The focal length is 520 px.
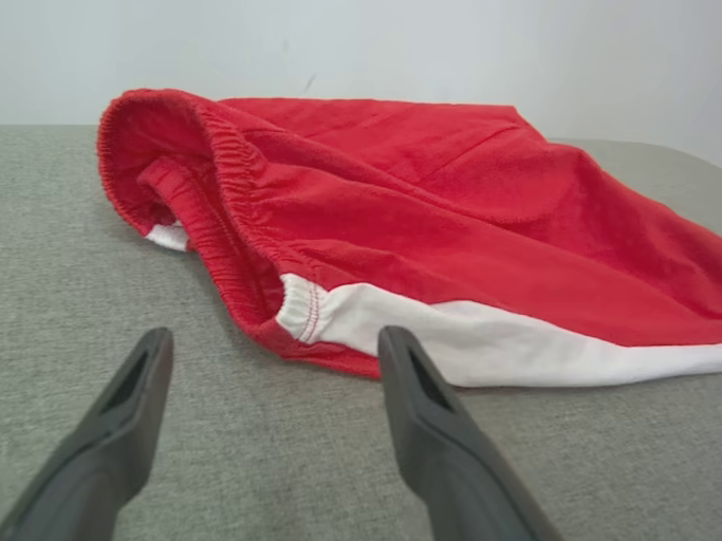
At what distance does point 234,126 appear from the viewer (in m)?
0.224

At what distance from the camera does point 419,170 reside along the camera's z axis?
283 mm

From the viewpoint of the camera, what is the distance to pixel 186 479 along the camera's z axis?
0.137m

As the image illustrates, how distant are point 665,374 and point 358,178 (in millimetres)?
157

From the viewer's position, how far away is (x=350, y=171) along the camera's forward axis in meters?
0.248

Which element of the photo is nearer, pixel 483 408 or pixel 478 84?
pixel 483 408

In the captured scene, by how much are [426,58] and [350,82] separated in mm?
94

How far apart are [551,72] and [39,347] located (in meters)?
0.703

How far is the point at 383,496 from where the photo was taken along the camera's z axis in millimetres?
154

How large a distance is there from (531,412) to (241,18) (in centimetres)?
47.6

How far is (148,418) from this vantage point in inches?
3.16

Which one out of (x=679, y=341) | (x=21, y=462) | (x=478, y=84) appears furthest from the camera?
(x=478, y=84)

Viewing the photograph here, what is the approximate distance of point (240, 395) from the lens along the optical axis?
0.544ft

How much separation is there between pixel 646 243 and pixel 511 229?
7.0 cm

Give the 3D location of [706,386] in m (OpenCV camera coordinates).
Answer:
(0.150, 0.052, 0.245)

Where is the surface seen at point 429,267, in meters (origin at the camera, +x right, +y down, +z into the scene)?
(0.029, 0.000, 0.237)

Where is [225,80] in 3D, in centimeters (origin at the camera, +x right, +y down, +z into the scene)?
(-14.0, -19.7, 54.1)

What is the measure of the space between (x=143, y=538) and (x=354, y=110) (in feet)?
0.824

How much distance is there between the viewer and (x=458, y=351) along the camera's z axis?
0.661 ft

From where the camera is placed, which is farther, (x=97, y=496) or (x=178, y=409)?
(x=178, y=409)

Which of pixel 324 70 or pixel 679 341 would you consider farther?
pixel 324 70

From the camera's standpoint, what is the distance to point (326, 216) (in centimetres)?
22.8

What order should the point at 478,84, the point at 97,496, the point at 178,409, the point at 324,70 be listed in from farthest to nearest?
the point at 478,84
the point at 324,70
the point at 178,409
the point at 97,496
